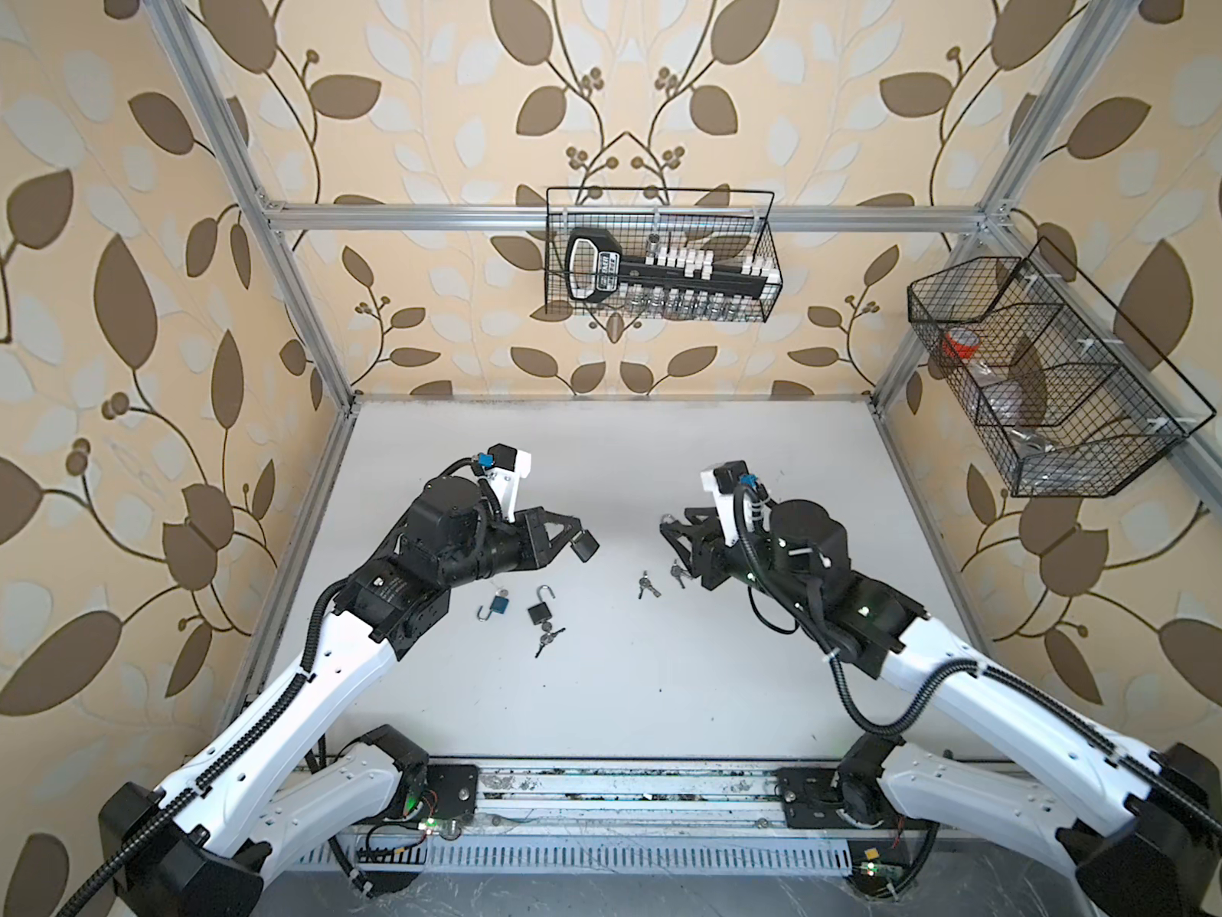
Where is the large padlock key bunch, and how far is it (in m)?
(547, 635), 0.892 m
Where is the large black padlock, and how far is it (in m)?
(538, 614), 0.916 m
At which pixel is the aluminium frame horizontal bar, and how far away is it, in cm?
(279, 217), 92.9 cm
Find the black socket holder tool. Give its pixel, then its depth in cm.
(596, 267), 85.7 cm
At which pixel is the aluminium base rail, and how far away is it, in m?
(483, 819), 0.736 m
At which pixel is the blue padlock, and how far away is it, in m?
(499, 604), 0.929 m
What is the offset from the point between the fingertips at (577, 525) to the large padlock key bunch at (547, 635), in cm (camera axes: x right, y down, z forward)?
-4.8, 19.8, 18.6
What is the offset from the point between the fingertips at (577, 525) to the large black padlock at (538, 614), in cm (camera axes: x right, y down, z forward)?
-6.4, 17.0, 21.0
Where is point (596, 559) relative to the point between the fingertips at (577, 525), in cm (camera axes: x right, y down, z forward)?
2.4, 4.3, -0.2
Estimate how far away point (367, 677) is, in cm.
48.7
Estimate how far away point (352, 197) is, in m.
0.926
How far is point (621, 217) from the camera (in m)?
0.922
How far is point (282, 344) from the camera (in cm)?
105.5
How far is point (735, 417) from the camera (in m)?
1.241
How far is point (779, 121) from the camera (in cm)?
83.7
